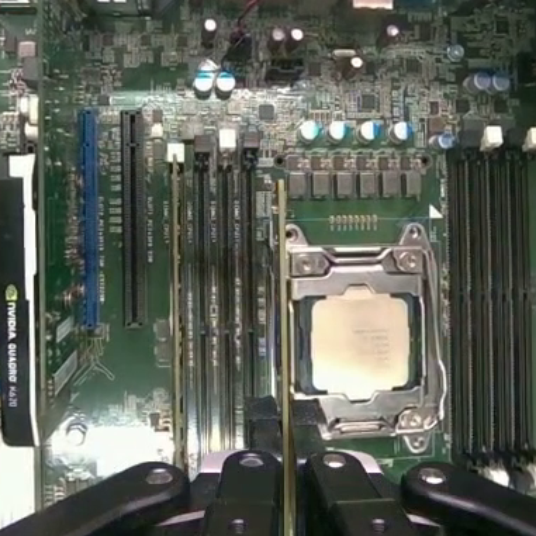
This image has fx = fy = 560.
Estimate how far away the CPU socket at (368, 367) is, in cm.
24.4
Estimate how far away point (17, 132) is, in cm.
23.3
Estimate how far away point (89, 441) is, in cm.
23.4
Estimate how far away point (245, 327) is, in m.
0.239
